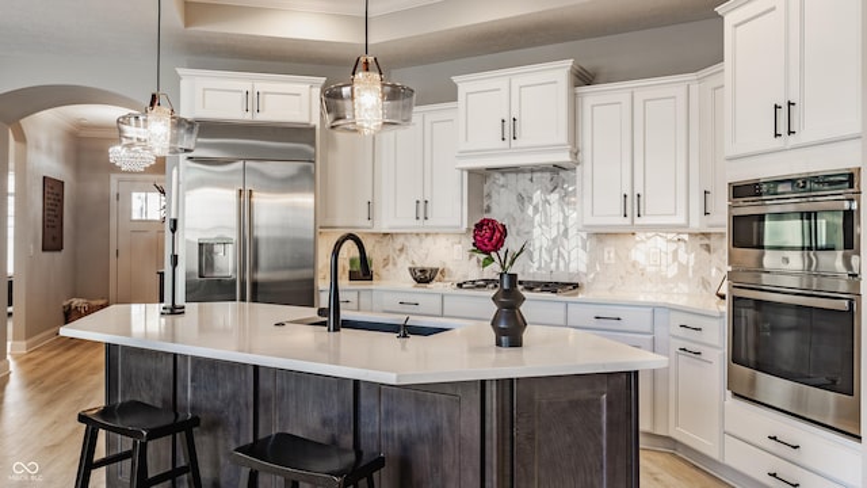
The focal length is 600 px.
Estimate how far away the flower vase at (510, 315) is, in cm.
201.4
